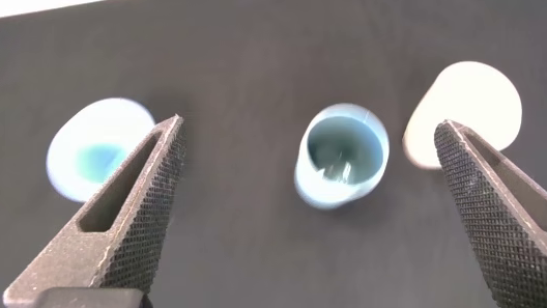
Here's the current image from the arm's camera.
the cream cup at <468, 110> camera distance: 0.286 m
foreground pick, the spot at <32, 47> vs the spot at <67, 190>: The spot at <67, 190>
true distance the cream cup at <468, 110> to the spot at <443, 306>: 0.191 m
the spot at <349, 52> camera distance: 0.413 m
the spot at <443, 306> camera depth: 0.325 m
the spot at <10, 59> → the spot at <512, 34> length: 0.644 m
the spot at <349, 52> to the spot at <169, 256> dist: 0.315 m
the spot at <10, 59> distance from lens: 0.423 m
